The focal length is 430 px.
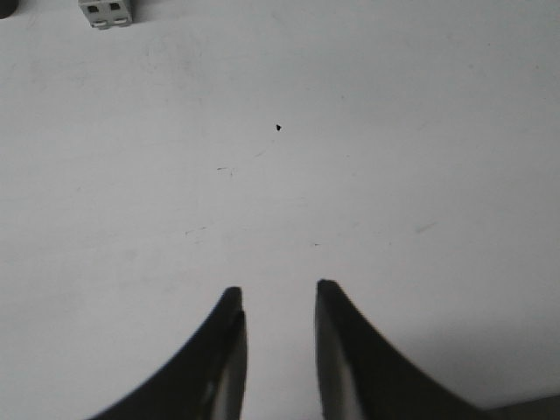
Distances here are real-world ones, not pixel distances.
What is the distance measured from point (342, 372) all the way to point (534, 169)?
332 millimetres

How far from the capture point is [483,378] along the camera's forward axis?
0.292m

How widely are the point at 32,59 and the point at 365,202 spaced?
301 mm

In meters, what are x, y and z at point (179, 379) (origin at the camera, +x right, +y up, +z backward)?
(-0.016, -0.030, -0.071)

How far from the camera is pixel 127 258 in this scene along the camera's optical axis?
313 mm

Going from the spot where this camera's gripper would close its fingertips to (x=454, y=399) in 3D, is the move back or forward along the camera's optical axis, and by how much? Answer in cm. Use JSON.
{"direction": "back", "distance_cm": 5.2}

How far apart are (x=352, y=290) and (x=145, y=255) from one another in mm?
151

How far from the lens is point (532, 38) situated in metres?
0.390

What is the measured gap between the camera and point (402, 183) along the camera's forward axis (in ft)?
1.110

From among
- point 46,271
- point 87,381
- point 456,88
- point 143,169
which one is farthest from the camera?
point 456,88

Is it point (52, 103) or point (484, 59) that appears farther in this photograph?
point (484, 59)

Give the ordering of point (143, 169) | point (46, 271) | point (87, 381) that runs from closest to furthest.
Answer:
point (87, 381)
point (46, 271)
point (143, 169)

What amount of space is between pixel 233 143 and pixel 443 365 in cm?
22.2

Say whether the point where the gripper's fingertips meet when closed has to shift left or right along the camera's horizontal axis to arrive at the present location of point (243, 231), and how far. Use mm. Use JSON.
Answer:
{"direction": "left", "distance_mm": 28}

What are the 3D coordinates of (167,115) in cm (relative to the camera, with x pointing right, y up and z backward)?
(-9.0, 7.0, -35.4)

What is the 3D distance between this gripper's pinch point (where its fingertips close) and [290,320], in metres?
0.193

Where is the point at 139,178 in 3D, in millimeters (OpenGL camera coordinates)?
(-107, 17, -335)

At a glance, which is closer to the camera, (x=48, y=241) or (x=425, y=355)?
(x=425, y=355)

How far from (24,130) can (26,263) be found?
0.356 ft

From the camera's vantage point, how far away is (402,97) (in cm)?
36.5

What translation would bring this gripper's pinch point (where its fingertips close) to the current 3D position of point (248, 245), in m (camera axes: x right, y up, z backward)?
(-0.024, -0.002, -0.202)

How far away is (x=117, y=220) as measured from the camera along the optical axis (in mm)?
323

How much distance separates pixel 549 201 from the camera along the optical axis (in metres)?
0.336

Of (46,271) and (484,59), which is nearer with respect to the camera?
(46,271)

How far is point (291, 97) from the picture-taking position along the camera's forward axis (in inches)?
14.29

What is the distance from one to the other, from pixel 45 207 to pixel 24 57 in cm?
14.0

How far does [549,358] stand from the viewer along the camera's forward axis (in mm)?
297
